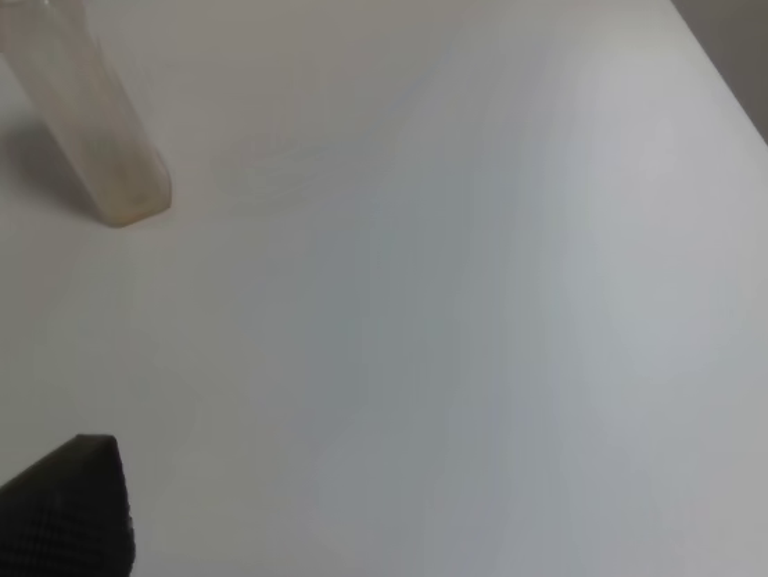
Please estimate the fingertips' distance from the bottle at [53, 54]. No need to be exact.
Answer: 37 centimetres, roughly.
